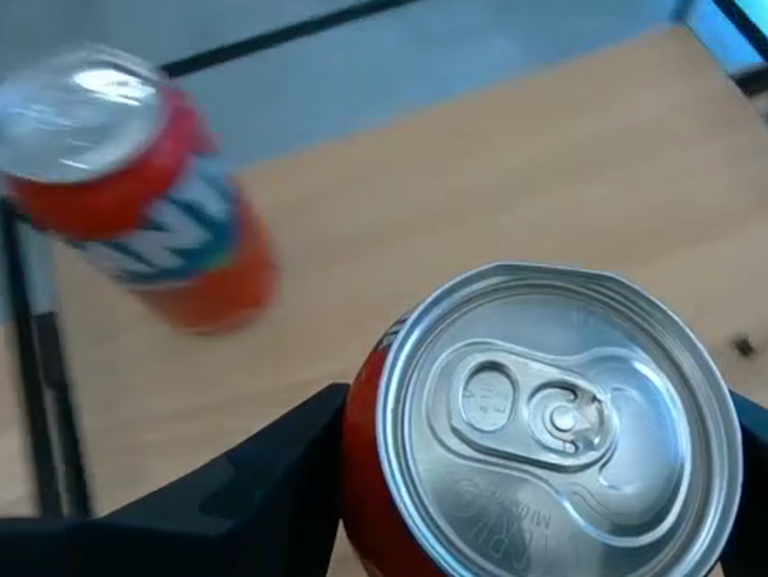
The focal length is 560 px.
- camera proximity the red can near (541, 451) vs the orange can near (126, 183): red can
